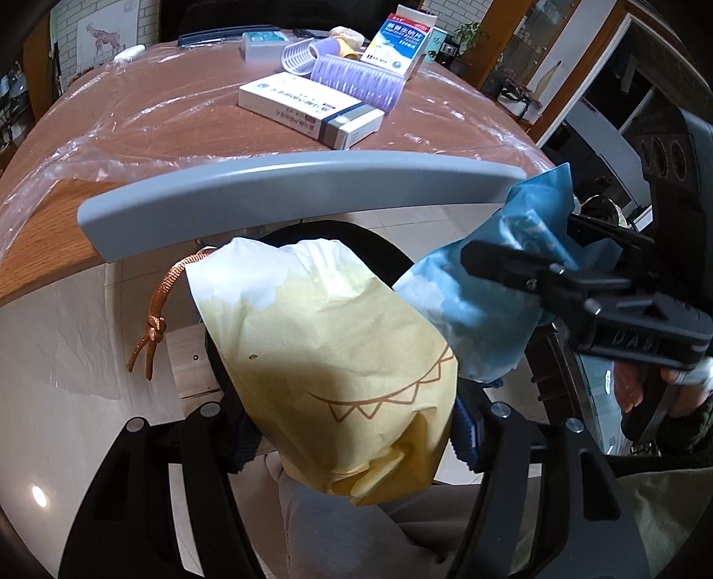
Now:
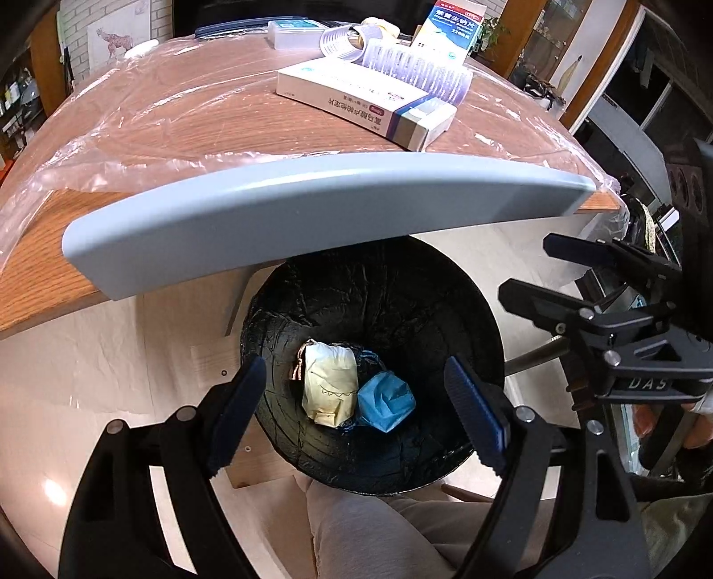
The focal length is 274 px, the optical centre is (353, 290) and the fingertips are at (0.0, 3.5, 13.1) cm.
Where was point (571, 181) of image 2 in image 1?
[492, 168]
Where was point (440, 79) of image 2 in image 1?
[374, 88]
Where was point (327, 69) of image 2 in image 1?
[279, 85]
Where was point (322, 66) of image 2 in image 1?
[276, 82]
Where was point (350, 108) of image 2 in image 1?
[291, 118]
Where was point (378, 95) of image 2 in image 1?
[313, 106]
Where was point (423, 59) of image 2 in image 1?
[361, 71]
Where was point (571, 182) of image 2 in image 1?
[492, 170]
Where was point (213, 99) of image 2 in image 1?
[189, 110]
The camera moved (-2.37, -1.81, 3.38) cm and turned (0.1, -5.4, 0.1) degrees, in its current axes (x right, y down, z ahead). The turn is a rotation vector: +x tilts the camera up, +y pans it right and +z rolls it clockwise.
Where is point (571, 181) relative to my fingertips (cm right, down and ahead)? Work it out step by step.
In image 1: (492, 168)
Lens distortion: too large to triangulate
Depth ~ 11.8 cm
Right of the camera ~ 13.4 cm
Down from the camera ~ -6.7 cm
From the fingertips = (right, down, depth) - fingertips = (13.4, -6.7, 11.8) - (0.0, 3.5, 13.1) = (13.4, -10.2, -1.3) cm
Between the fingers? no
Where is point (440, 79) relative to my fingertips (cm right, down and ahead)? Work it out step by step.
In image 1: (374, 88)
Lens distortion: too large to triangulate
Depth ~ 12.8 cm
Right of the camera ~ 5.5 cm
Down from the camera ~ -13.4 cm
From the fingertips = (right, down, depth) - fingertips = (5.5, -13.4, 12.8) - (0.0, 3.5, 13.1) = (5.5, -16.9, -0.3) cm
Between the fingers? no
